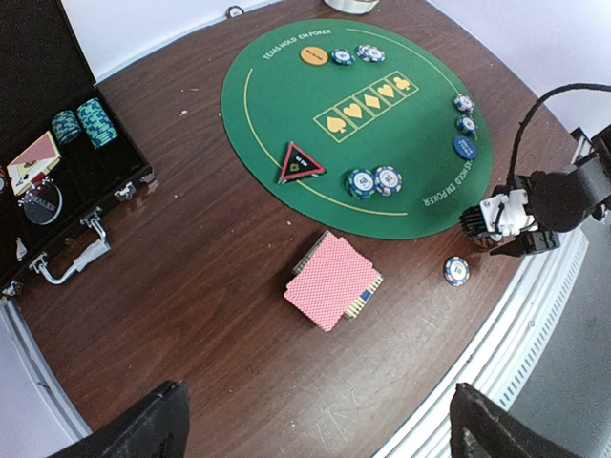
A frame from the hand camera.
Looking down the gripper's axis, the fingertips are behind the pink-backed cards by 241 mm.
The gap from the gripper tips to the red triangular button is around 363 mm.
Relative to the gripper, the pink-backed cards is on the right.
